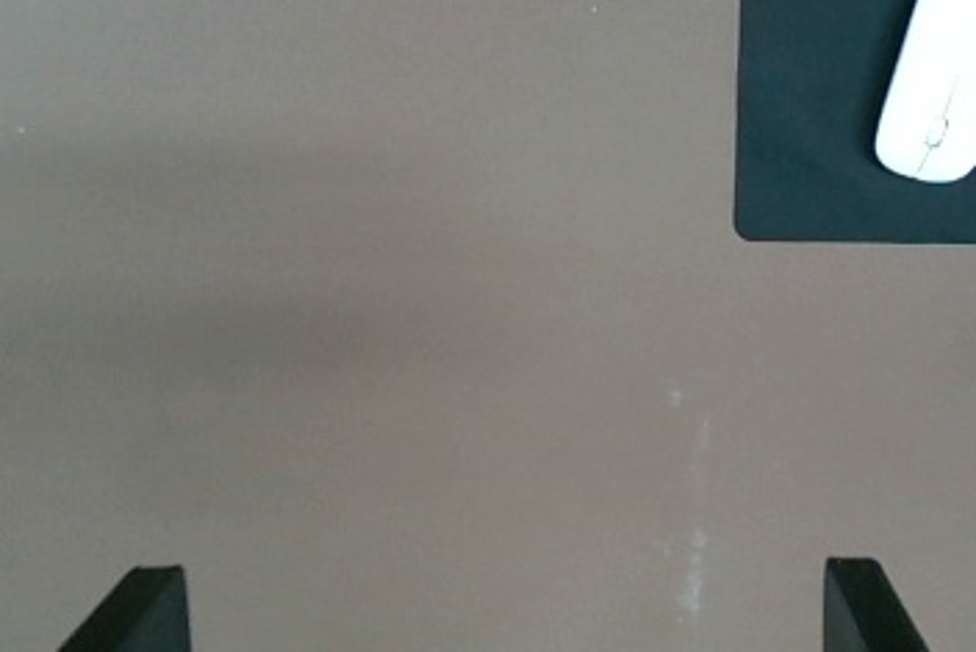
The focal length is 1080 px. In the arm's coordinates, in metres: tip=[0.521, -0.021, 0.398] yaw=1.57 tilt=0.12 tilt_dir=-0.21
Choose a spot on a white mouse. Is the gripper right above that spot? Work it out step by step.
White mouse: pixel (969, 23)
Where the gripper would land: (578, 137)
Error right in the image ≈ 0.194 m
Error up in the image ≈ 0.056 m
Image right, in the arm's axes = (cos(yaw), sin(yaw)) = (cos(1.57), sin(1.57)) = (0.001, 1.000)
Image up, in the arm's axes = (-sin(yaw), cos(yaw)) = (-1.000, 0.001)
Move = error right × image right + error up × image up = 0.194 × (0.001, 1.000) + 0.056 × (-1.000, 0.001) = (-0.056, 0.194) m
New position = tip + move = (0.521, -0.021) + (-0.056, 0.194) = (0.465, 0.173) m
Distance to move = √((-0.056)² + 0.194²) = 0.202 m
Lined up (within 0.02 m)? 0.202 ≥ 0.02, so no
